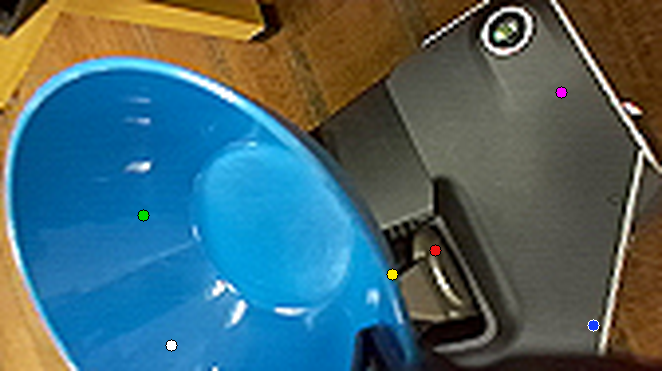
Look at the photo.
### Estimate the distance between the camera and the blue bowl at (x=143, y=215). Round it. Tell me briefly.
The depth of the blue bowl at (x=143, y=215) is 18 centimetres.

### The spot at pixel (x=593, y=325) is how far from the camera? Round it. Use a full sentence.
The spot at pixel (x=593, y=325) appears at a camera distance of 41 centimetres.

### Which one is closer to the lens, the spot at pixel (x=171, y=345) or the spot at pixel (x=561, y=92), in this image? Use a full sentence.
Comparing the spot at pixel (x=171, y=345) with the spot at pixel (x=561, y=92), the nearer to the camera is the spot at pixel (x=171, y=345).

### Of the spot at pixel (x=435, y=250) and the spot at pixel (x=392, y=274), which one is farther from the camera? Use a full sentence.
Of the spot at pixel (x=392, y=274) and the spot at pixel (x=435, y=250), the one sitting further away is the spot at pixel (x=435, y=250).

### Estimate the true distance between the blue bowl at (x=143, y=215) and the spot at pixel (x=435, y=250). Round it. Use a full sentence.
distance from the blue bowl at (x=143, y=215) to the spot at pixel (x=435, y=250) is roughly 36 centimetres

